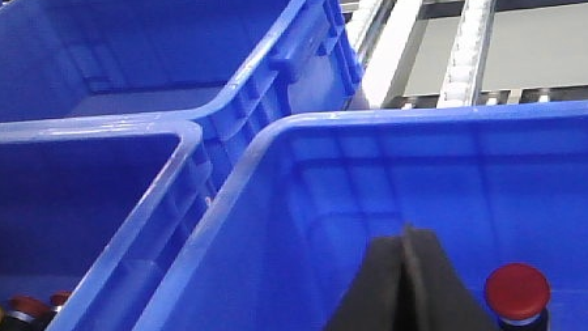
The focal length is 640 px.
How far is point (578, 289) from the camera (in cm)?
46.2
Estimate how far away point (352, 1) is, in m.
1.108
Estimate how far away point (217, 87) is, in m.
0.847
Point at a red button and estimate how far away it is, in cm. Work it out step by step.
Location: (518, 292)
Edges: (485, 291), (549, 291)
Apparent span = 549 - 485 = 64 px
Actual span ≈ 3.8 cm
Distance from the camera = focal length · actual span / apparent span = 640 · 3.8 / 64 = 38.0 cm
